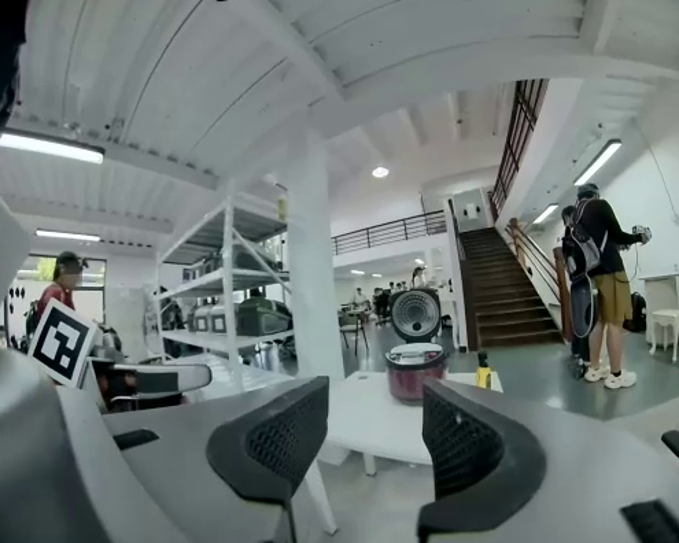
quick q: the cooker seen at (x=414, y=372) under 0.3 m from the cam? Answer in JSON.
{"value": false}
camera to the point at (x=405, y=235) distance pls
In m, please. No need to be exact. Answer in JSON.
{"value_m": 6.3}
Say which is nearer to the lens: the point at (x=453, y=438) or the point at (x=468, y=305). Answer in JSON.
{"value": "point at (x=453, y=438)"}
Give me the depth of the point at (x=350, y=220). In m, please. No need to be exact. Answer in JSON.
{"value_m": 7.4}
